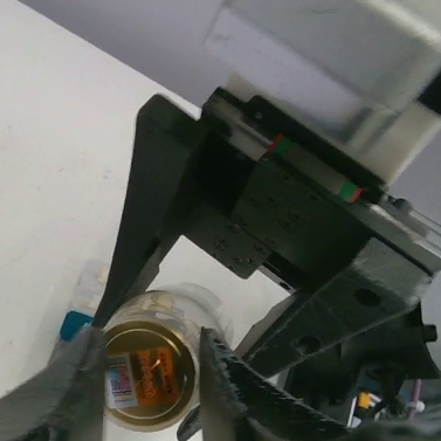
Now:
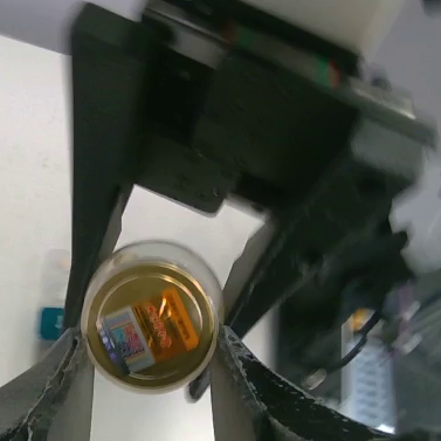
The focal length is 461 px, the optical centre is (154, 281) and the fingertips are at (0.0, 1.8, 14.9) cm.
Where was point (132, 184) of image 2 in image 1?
[178, 235]
